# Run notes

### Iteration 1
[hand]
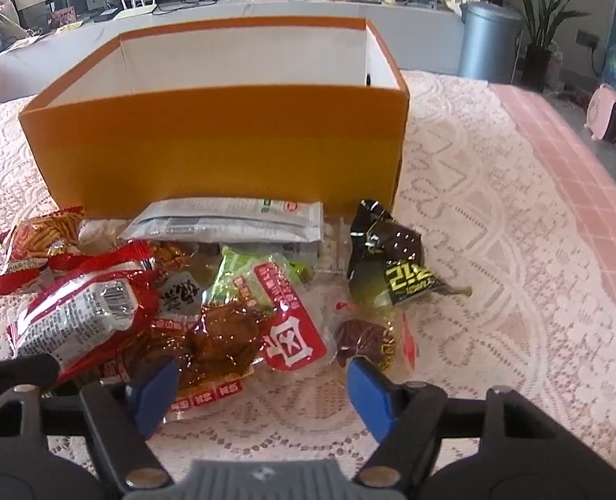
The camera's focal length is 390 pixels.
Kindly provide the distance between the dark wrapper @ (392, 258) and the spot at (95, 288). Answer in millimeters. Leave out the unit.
184
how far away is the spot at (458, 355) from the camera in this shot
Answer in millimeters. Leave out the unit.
239
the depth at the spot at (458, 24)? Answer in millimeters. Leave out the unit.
1455
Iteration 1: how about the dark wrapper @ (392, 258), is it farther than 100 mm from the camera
yes
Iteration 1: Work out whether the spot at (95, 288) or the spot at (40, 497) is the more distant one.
spot at (95, 288)

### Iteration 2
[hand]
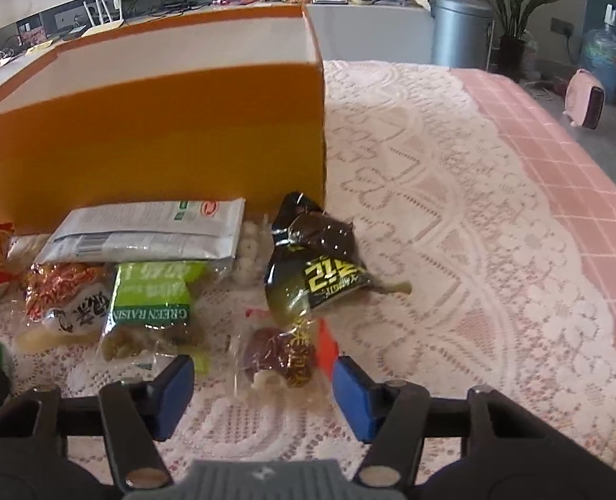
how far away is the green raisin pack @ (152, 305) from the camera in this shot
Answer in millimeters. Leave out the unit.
181
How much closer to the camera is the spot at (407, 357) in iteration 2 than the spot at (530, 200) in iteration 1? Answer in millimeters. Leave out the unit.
144
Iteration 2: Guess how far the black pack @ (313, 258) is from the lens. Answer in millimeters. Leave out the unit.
219

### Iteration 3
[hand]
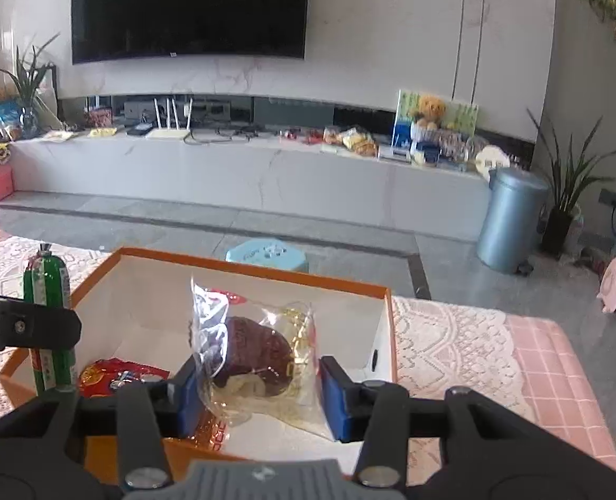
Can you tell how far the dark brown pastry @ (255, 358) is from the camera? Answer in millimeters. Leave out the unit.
128
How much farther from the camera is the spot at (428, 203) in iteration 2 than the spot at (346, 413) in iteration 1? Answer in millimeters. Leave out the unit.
90
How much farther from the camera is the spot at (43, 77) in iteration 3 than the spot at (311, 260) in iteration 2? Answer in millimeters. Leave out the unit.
1522
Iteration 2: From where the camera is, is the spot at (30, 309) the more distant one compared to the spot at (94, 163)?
no
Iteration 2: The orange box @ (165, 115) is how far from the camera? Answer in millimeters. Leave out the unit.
220
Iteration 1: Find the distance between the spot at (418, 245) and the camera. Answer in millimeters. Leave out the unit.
267
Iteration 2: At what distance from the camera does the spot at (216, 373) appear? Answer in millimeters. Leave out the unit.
201
